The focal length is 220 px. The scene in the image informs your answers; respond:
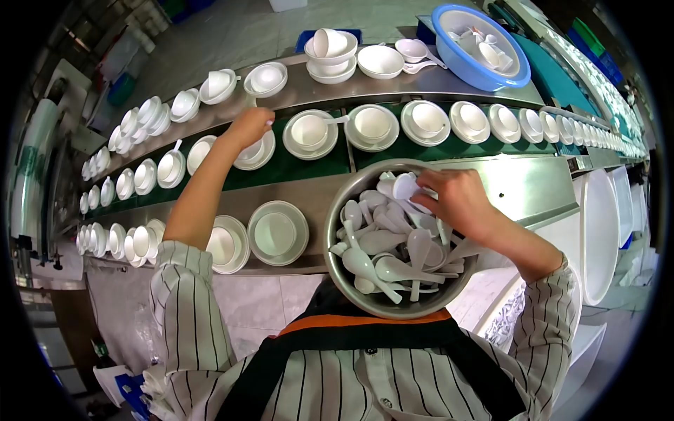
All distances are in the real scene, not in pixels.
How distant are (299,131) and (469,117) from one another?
0.43m

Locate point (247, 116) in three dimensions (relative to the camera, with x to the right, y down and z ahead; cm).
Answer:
(-16.1, -15.1, 35.4)

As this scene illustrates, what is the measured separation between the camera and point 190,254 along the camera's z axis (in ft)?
0.74

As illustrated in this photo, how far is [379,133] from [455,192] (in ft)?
0.99

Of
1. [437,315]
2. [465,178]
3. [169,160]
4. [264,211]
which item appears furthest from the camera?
[169,160]

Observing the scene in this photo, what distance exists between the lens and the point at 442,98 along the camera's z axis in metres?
0.48

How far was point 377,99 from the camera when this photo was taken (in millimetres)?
512

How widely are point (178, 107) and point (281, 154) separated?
1.137 feet

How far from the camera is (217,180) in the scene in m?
0.29

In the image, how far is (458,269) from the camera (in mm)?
283

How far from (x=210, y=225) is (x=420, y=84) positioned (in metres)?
0.58

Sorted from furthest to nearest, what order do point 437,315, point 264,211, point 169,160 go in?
point 169,160 > point 264,211 > point 437,315

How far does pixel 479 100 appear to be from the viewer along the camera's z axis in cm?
46.7

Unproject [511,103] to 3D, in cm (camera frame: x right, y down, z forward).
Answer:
(54.9, -29.9, 45.4)

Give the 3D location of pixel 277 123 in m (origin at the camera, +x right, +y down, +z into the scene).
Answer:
(-0.147, -0.195, 0.518)

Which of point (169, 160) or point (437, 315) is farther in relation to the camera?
point (169, 160)

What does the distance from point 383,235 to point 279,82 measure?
416mm

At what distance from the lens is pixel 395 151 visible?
0.47 metres

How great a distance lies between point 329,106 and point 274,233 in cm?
34.2

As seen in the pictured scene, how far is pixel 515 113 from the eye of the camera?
0.43 meters

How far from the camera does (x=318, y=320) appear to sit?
0.839ft

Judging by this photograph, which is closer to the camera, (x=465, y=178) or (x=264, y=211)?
(x=465, y=178)
